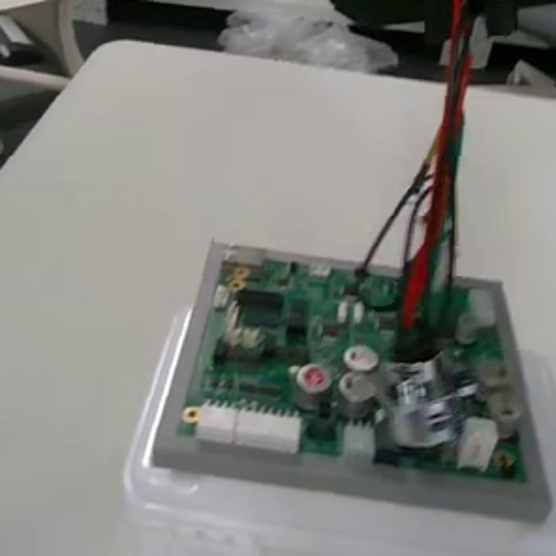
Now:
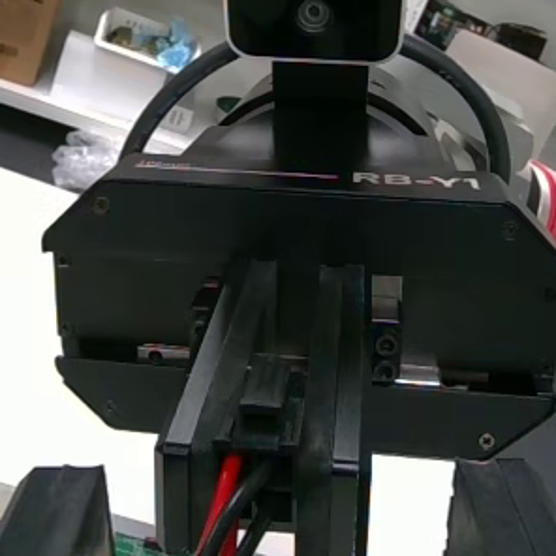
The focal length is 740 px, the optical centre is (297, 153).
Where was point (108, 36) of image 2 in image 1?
out of view
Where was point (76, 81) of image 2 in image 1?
out of view
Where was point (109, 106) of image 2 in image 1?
out of view
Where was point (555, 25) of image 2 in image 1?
out of view
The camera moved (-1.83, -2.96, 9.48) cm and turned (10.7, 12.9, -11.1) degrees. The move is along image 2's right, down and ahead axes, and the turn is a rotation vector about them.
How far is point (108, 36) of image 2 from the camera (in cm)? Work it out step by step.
Match in image 1: out of view, so can't triangulate
Depth ~ 268.5 cm
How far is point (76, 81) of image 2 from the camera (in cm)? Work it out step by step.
Match in image 1: out of view, so can't triangulate
Depth ~ 261.3 cm
